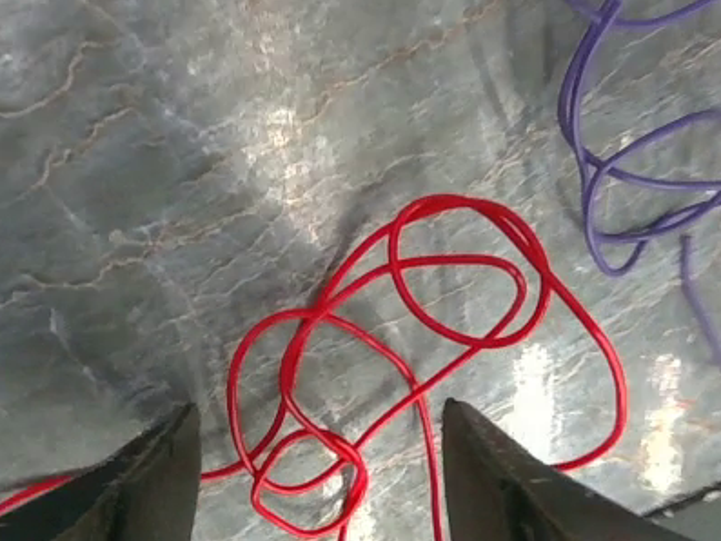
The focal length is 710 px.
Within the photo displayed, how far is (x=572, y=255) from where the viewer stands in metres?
0.17

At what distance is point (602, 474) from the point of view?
209 millimetres

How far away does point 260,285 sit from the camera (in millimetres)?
143

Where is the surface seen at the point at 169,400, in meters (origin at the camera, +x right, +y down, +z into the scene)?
(-0.040, 0.027, 0.144)

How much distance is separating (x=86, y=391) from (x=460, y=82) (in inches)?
3.77

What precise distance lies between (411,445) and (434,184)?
6.6 cm

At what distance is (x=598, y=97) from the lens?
0.16 meters

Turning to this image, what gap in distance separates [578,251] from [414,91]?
0.198ft

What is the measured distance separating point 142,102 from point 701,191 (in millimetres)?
136

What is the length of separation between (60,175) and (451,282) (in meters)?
0.09

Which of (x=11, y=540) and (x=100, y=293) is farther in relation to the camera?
(x=100, y=293)

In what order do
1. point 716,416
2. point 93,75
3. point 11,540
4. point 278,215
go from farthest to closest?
point 716,416
point 278,215
point 93,75
point 11,540

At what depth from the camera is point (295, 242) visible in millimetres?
143

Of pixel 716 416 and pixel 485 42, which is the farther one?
pixel 716 416

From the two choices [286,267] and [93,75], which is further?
[286,267]

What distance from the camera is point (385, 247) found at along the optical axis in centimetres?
15.2

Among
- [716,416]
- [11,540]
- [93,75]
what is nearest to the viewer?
[11,540]

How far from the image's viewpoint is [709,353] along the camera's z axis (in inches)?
8.16

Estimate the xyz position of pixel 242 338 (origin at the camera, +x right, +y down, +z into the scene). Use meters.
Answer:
(-0.024, 0.014, 0.146)

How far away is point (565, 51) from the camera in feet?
0.50

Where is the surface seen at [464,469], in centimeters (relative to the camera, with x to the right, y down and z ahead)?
(1.8, 3.5, 12.4)

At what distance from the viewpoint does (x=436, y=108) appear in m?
0.14

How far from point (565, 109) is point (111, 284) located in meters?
0.10
